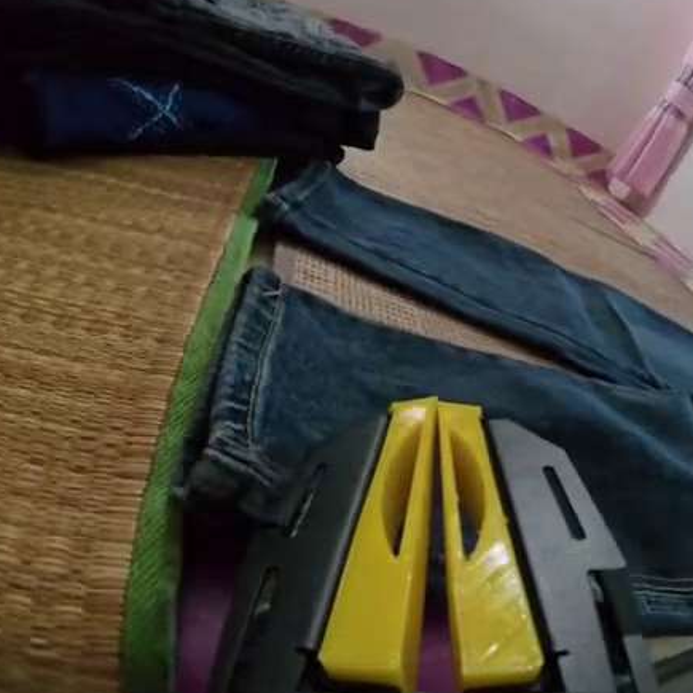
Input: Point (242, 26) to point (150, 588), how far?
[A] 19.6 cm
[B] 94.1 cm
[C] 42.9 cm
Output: C
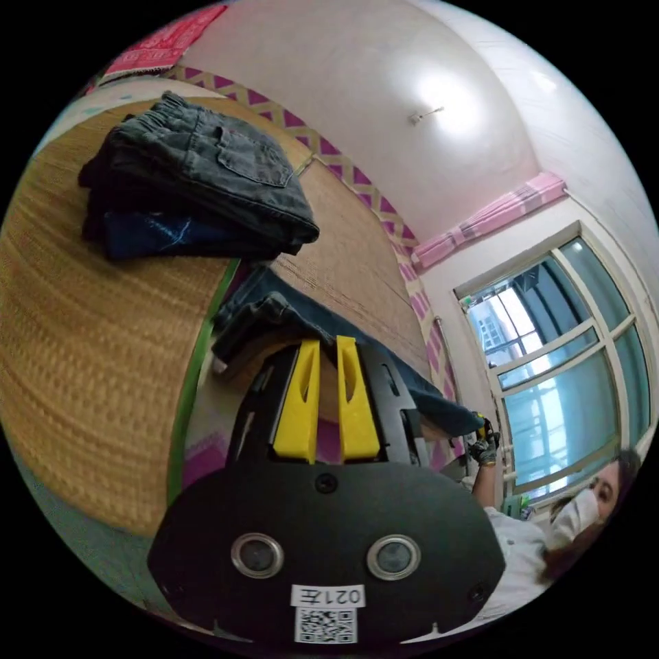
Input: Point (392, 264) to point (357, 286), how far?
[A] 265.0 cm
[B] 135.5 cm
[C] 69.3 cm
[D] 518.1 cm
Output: C
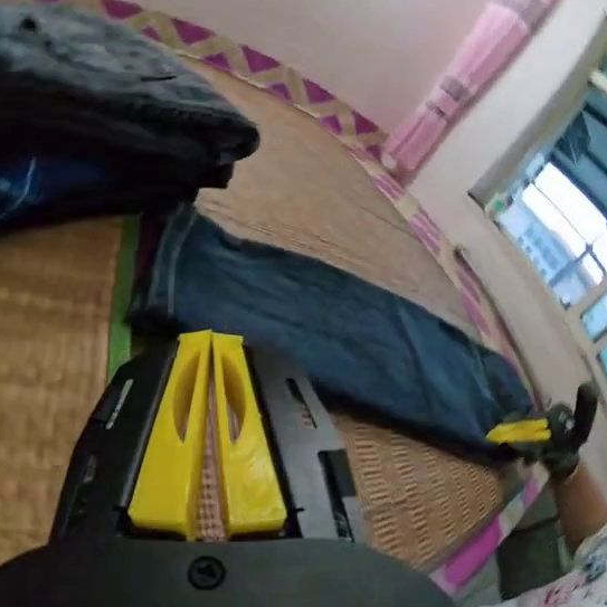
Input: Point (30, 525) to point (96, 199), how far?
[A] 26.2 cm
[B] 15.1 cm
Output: A
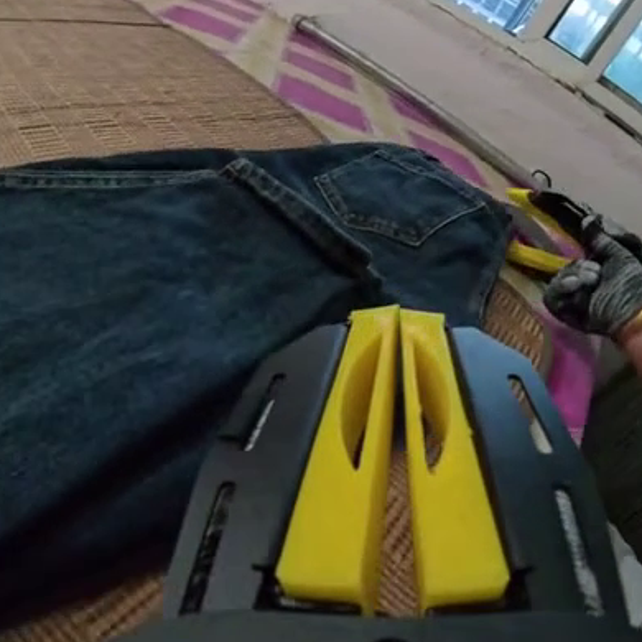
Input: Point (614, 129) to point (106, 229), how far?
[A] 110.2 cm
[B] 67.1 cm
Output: A
